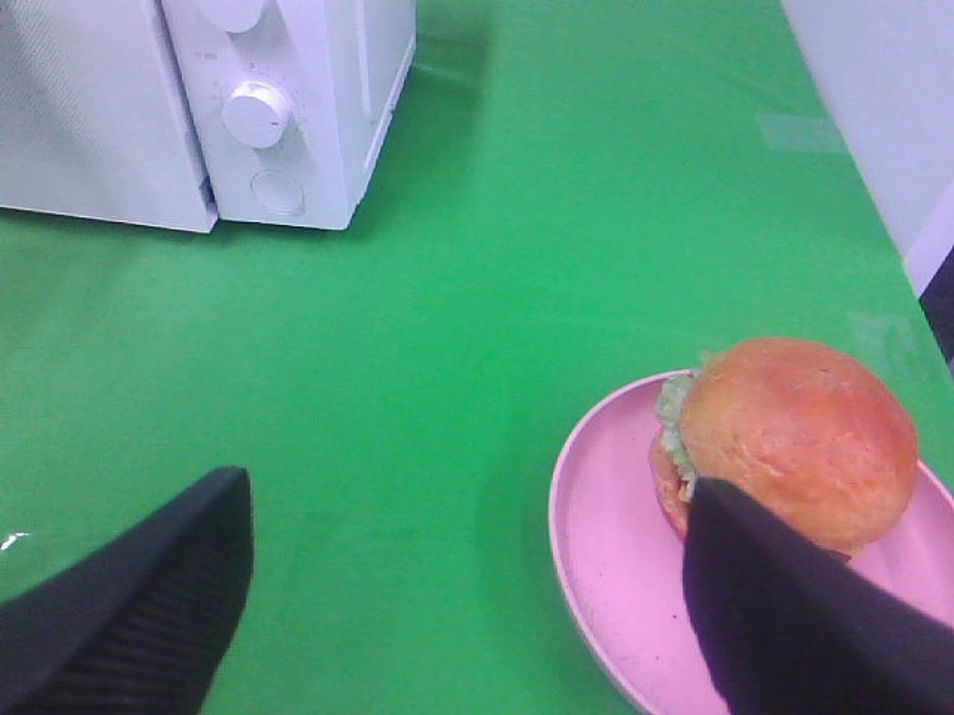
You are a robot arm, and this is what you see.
Q: Current distance from fingertips to the burger @ <798, 432>?
A: 22.4 centimeters
Q: Current distance from fingertips to the pink plate @ <611, 550>?
A: 26.9 centimeters
